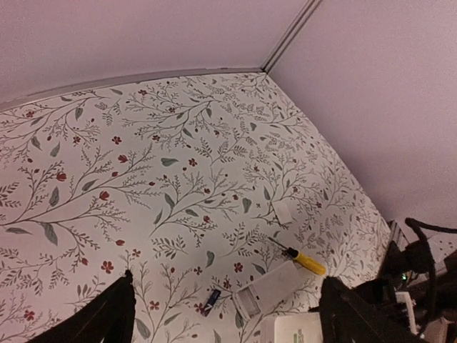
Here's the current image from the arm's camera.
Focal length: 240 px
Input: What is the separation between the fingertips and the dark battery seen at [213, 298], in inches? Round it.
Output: 10 inches
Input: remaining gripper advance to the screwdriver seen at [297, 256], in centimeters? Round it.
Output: 24 centimeters
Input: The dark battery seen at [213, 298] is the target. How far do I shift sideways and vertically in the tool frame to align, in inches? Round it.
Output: 1 inch to the left and 8 inches down
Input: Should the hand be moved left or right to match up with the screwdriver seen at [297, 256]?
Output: Right
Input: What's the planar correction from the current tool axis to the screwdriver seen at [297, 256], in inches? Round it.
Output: 5 inches right, then 9 inches down
